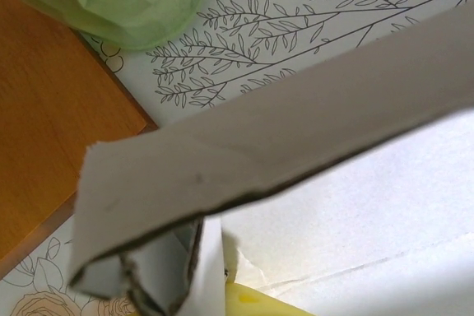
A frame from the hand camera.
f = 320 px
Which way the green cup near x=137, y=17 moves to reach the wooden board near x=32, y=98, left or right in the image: left.
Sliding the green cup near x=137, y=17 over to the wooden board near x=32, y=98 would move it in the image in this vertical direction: down.
